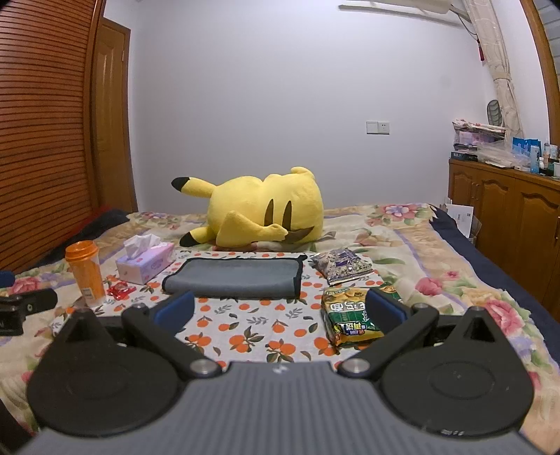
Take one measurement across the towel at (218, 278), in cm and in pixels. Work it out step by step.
Actual size ≈ 31.0 cm
Endpoints: (162, 280), (302, 277)
Size in pixels = √((302 - 162)² + (280 - 277)²) = 140 px
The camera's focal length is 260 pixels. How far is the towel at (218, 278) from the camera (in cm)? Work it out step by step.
Distance from the camera = focal length × actual size / size in pixels = 260 × 31.0 / 140 = 57.6 cm
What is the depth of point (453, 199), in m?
1.622
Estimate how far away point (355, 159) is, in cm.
173.9
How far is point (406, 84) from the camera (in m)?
1.509
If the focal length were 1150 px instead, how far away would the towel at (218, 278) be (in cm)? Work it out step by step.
Distance from the camera = focal length × actual size / size in pixels = 1150 × 31.0 / 140 = 254.6 cm
